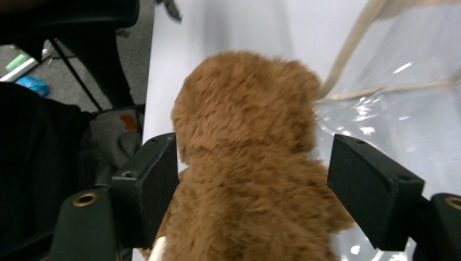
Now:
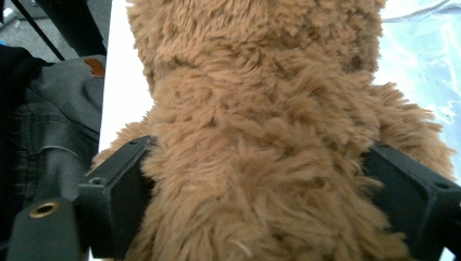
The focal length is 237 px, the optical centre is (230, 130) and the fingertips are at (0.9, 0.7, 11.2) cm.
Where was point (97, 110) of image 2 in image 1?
[128, 157]
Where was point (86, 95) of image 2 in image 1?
[120, 145]
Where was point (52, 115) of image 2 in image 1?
[99, 160]
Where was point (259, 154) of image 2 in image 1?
[242, 199]
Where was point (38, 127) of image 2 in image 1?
[90, 169]
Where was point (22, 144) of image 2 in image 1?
[79, 182]
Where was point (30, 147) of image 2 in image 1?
[85, 185]
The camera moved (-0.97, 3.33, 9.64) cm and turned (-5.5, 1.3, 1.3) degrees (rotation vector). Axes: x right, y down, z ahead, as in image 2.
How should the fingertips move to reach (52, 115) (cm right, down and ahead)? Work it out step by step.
Same point in image 1: (99, 160)
Lens distortion: small
With the camera's turn undone = (99, 160) rotated by (5.5, -1.3, -1.3) degrees = (93, 140)
Disparity in x = 93 − 52 = 41 px
Pixels from centre = 93 − 230 = -137 px
Depth = (focal length × move right − pixels from centre × move ahead) / disparity = (237 × (-0.97) − (-137) × 9.64) / 41 = (-229.89 − (-1320.68)) / 41 = 1090.79 / 41 = 26.6 cm
Right of the camera ≈ -20.2 cm
Down from the camera ≈ -1.7 cm
Offset = (right, down, depth) − fingertips = (-20.2, -1.7, 26.6) − (0.9, 0.7, 11.2) = (-21.1, -2.4, 15.4) cm
Is that point where the fingertips would close? no
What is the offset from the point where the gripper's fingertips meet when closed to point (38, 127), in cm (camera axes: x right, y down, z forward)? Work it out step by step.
Same point in image 1: (90, 169)
Lens distortion: small
With the camera's turn undone = (90, 169) rotated by (5.5, -1.3, -1.3) degrees = (85, 150)
Disparity in x = 85 − 38 = 47 px
Pixels from centre = 85 − 230 = -145 px
Depth = (focal length × move right − pixels from centre × move ahead) / disparity = (237 × (-0.97) − (-145) × 9.64) / 47 = (-229.89 − (-1397.8)) / 47 = 1167.91 / 47 = 24.8 cm
Right of the camera ≈ -20.3 cm
Down from the camera ≈ -0.3 cm
Offset = (right, down, depth) − fingertips = (-20.3, -0.3, 24.8) − (0.9, 0.7, 11.2) = (-21.2, -1.0, 13.6) cm
Is that point where the fingertips would close? no
